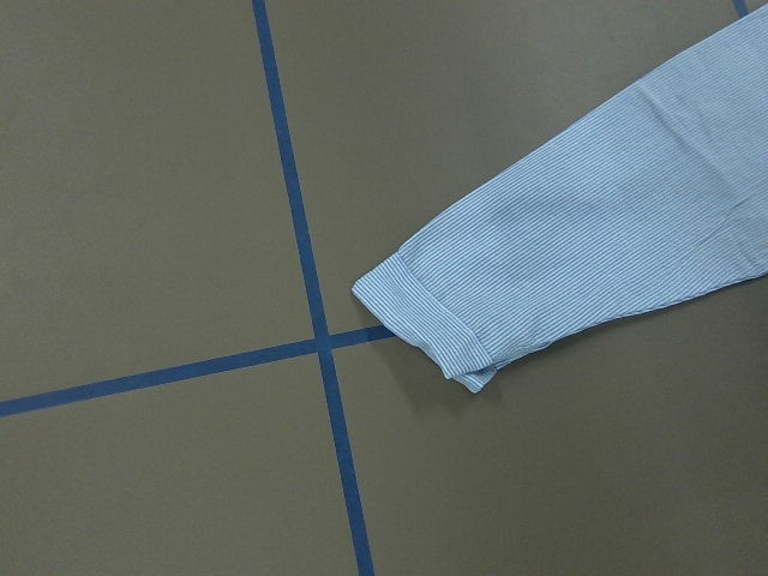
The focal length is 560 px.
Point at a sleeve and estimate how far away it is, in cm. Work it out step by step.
Location: (636, 215)
Endpoints: (553, 139), (665, 306)
Span in the image = √((665 - 553)² + (306 - 139)²) = 201 px
Physical span ≈ 15.1 cm
Depth = focal length × physical span / span in the image = 560 × 15.1 / 201 = 42.1 cm
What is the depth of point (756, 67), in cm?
46.0
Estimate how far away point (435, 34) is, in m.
0.448
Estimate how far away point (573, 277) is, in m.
0.411
